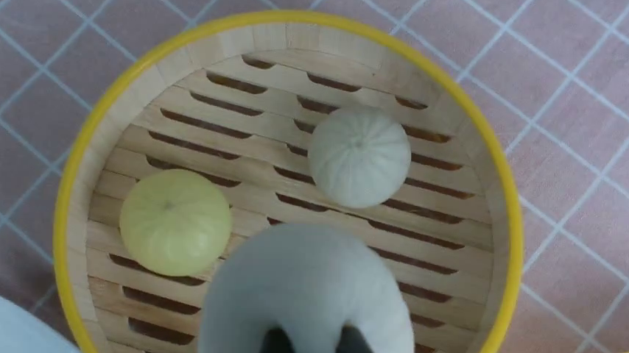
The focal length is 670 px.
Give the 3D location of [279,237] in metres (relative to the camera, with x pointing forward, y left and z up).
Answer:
(0.132, 0.007, -0.012)

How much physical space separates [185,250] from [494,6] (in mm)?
238

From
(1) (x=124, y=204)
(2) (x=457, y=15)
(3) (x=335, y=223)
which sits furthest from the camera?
(2) (x=457, y=15)

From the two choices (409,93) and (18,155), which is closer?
(409,93)

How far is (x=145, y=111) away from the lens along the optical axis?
36.1cm

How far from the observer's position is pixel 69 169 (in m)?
0.326

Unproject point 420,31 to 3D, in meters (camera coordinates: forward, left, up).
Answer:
(0.406, -0.063, 0.086)

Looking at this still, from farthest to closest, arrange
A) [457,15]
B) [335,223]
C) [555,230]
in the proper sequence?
[457,15] → [555,230] → [335,223]

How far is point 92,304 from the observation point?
334mm

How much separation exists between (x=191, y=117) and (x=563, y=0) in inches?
9.13

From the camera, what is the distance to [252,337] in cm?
11.7

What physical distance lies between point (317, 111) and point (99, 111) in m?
0.116

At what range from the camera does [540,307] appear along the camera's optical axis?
1.205 feet

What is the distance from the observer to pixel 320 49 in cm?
35.9

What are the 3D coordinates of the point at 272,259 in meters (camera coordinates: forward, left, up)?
(0.126, 0.008, -0.016)

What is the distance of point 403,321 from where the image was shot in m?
0.128

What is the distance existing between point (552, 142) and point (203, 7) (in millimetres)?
221

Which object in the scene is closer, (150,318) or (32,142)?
(150,318)

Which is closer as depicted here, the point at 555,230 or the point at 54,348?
the point at 54,348

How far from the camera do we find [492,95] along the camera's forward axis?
0.396 metres

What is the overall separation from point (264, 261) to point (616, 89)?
33.4 centimetres

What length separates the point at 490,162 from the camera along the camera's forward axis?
1.068 ft

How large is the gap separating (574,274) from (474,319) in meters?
0.085
